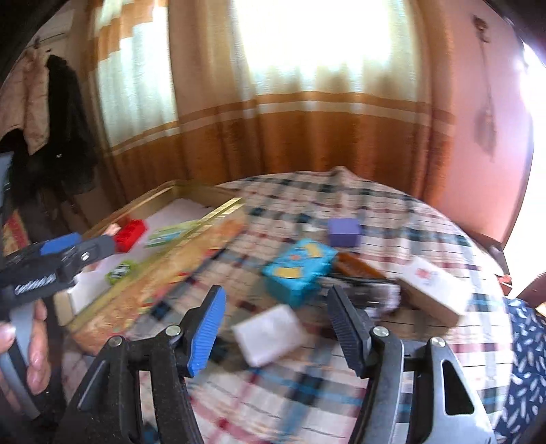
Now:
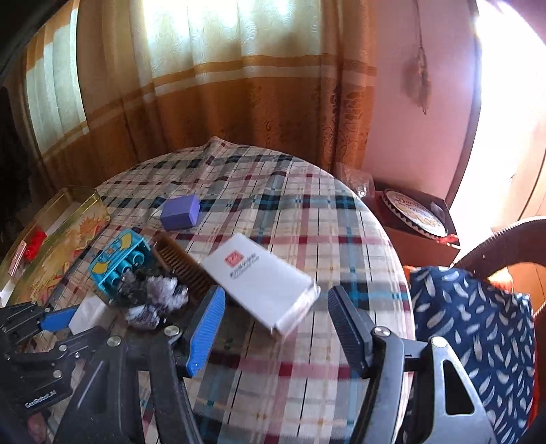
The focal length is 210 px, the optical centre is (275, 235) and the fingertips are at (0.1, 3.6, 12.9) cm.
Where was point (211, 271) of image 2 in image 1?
[410, 280]
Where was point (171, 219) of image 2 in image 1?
[340, 236]
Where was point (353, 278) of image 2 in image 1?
[479, 292]
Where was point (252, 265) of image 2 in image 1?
[438, 278]
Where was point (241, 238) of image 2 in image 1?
[420, 260]
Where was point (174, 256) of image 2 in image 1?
[361, 269]
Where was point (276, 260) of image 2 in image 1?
[450, 276]
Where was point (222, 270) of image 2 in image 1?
[417, 280]
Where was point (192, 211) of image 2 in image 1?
[358, 233]
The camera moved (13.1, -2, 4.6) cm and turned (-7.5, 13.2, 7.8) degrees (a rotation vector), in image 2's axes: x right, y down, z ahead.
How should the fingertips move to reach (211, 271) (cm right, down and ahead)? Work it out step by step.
In image 1: (410, 280)
Lens distortion: too large to triangulate
Estimated depth ≈ 14.0 cm
Right of the camera ≈ -4.5 cm
Down from the camera ≈ 2.5 cm
Offset = (right, down, depth) - fingertips = (-4.5, 2.5, 14.0) - (0.1, 3.6, 12.9) = (-4.6, -1.1, 1.1) cm
Between the fingers? maybe
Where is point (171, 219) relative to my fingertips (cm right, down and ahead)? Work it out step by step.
In image 1: (340, 236)
Lens distortion: too large to triangulate
Estimated depth ≈ 20.5 cm
Right of the camera ≈ -11.1 cm
Down from the camera ≈ -1.7 cm
Offset = (right, down, depth) - fingertips = (-11.1, -1.7, 20.5) - (0.1, 3.6, 12.9) = (-11.2, -5.3, 7.6) cm
Between the fingers? no
